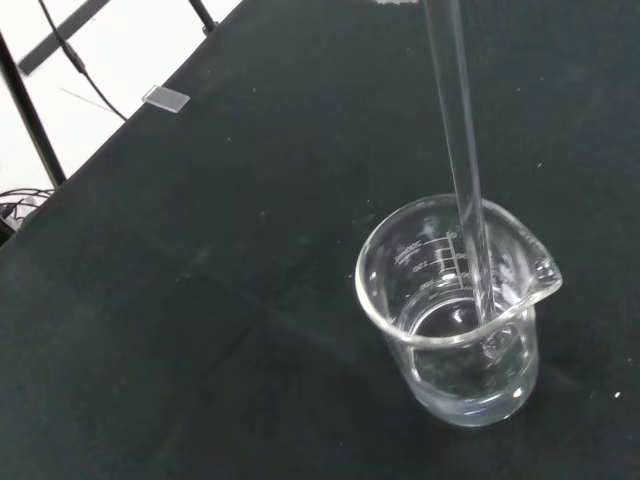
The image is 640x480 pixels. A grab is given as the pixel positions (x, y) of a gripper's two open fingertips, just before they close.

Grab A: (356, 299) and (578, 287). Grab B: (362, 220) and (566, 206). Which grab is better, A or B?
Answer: A

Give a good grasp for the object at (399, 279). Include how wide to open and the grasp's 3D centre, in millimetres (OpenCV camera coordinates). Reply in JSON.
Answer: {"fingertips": [[355, 321], [571, 270]], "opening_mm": 90, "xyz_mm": [57, 23, 255]}

